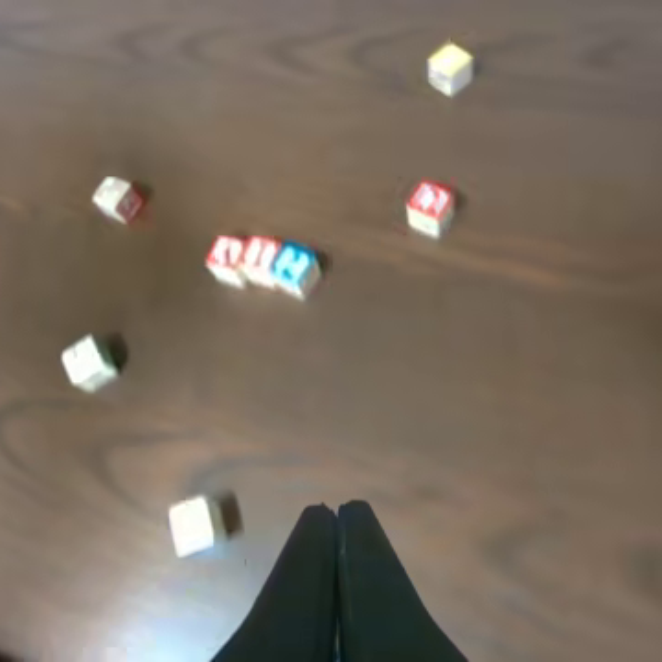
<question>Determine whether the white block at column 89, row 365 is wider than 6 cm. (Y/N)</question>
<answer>N</answer>
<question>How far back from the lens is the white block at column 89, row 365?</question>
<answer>50.8 cm</answer>
